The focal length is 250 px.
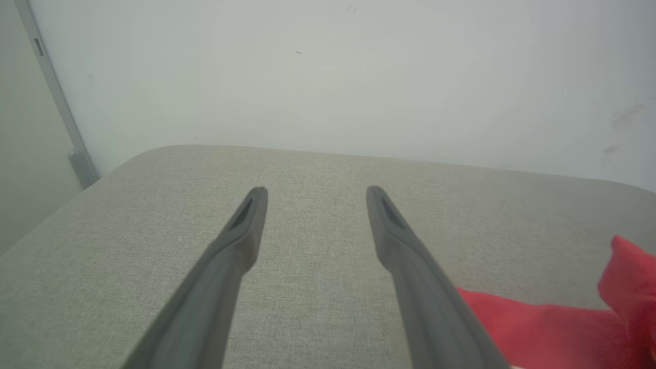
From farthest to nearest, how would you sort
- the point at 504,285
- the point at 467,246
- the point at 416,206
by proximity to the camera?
the point at 416,206, the point at 467,246, the point at 504,285

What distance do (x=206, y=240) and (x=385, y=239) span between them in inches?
9.83

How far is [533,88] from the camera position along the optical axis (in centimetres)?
56.5

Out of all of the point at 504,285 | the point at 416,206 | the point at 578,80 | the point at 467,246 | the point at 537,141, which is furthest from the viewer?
the point at 537,141

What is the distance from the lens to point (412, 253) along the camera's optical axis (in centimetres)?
7.3

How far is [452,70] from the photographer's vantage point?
0.552 meters

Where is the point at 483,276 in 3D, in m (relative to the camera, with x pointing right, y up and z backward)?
(0.164, -0.105, -0.259)

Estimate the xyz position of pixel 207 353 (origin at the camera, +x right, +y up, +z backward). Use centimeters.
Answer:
(-2.6, -3.9, -5.3)

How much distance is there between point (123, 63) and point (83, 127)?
0.841 feet

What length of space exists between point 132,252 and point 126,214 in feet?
0.248

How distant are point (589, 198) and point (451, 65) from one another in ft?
1.178

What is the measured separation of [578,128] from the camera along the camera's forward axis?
60.7 cm

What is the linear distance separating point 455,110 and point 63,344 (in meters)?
0.723

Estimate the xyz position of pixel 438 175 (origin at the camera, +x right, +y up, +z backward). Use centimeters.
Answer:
(19.6, 0.2, -44.1)

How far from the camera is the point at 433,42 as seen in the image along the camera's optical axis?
1.727ft

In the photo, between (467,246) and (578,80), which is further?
(578,80)

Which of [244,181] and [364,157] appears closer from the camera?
[244,181]

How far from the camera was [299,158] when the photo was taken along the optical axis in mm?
466

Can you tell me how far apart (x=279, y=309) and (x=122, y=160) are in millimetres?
772

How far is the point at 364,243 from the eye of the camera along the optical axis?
28.6 centimetres

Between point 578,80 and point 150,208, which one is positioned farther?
point 578,80

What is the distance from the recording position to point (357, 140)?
0.644m

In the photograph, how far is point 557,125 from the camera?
60.7 centimetres
